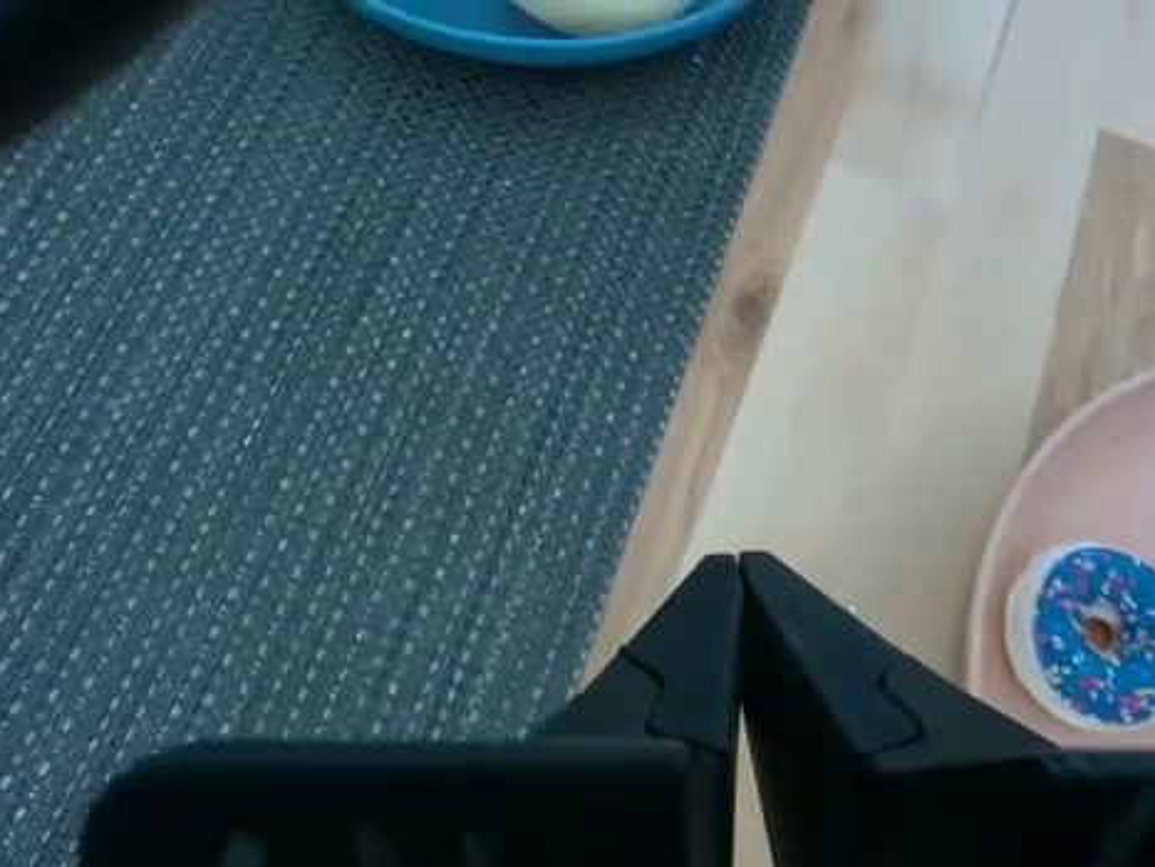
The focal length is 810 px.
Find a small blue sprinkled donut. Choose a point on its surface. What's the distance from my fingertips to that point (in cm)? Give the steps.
Where the fingertips would meet: pixel (745, 595), depth ~ 11.0 cm
Small blue sprinkled donut: pixel (1096, 610), depth ~ 21.4 cm
Forward = object depth - fingertip depth = 21.4 - 11.0 = 10.4 cm
Right of the fingertips ~ 10.4 cm
Down from the fingertips ~ 2.3 cm
Total distance = sqrt(forward**2 + right**2 + down**2) = sqrt(10.4**2 + 10.4**2 + 2.3**2) = 14.9 cm
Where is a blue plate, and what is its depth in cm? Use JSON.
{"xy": [491, 38], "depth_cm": 22.8}
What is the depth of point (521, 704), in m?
0.209
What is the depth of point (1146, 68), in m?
0.295
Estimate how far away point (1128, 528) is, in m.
0.236
